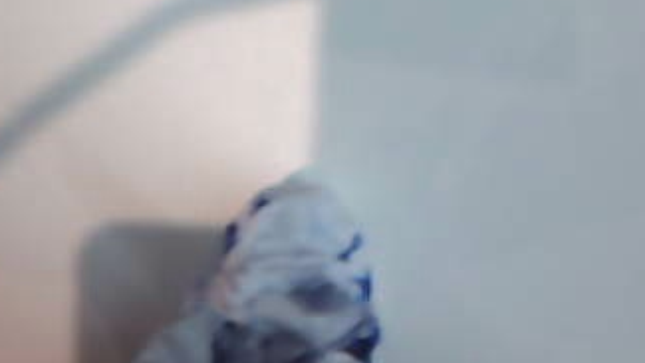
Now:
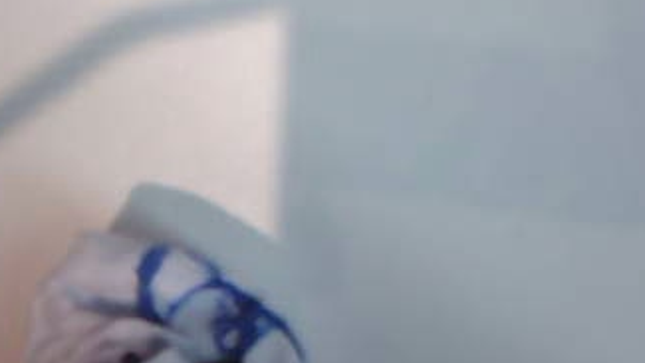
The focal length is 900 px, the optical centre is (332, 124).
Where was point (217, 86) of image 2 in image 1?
[259, 56]
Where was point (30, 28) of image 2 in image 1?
[98, 8]
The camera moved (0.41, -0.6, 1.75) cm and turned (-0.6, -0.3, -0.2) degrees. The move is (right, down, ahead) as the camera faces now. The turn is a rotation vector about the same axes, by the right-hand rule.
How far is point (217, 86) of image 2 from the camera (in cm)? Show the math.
Match in image 1: (259, 56)
Lens distortion: small
With the camera's turn undone = (259, 56) rotated by (0.6, 0.3, 0.2) degrees = (264, 46)
Disparity in x = 264 - 217 = 47 px
Pixels from centre = 264 - 332 = -68 px
Depth = (focal length * move right - pixels from centre * move ahead) / disparity = (900 * 0.41 - (-68) * 1.75) / 47 = (369 - (-119)) / 47 = 488 / 47 = 10.4 cm
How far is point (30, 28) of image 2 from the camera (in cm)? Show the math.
Match in image 1: (98, 8)
Lens distortion: small
With the camera's turn undone = (98, 8) rotated by (0.6, 0.3, 0.2) degrees = (103, -2)
Disparity in x = 103 - 30 = 73 px
Pixels from centre = 103 - 332 = -229 px
Depth = (focal length * move right - pixels from centre * move ahead) / disparity = (900 * 0.41 - (-229) * 1.75) / 73 = (369 - (-400.75)) / 73 = 769.75 / 73 = 10.5 cm
